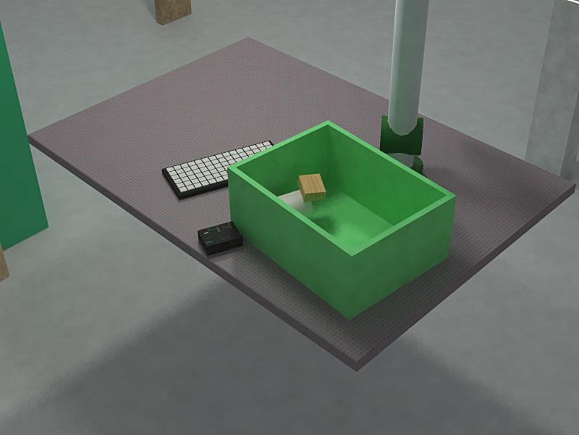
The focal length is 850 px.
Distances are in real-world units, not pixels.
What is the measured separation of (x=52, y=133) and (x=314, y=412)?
1.07 m

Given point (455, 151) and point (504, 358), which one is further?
point (504, 358)

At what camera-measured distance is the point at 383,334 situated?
67.10 inches

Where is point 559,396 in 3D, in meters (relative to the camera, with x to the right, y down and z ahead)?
(0.787, 0.521, 2.488)

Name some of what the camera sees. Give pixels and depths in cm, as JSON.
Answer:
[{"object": "box", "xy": [220, 238], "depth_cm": 190.8}]

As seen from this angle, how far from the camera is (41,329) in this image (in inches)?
107.40

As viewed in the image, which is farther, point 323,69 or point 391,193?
point 323,69

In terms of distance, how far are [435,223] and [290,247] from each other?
0.31 meters

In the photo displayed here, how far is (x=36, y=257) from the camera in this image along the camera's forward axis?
3.01 m

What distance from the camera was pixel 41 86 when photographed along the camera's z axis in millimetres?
3984

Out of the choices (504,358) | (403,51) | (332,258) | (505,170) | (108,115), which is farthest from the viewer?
(504,358)

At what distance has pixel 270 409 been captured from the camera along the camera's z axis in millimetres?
2460

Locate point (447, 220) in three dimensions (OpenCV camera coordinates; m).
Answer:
(0.336, 0.007, 1.810)

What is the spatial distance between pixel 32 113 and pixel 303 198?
2.24m

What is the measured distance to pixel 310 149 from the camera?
2.02 metres

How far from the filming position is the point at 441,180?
2.12 metres

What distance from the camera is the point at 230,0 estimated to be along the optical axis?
15.528 ft

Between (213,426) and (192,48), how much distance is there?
2.37 m
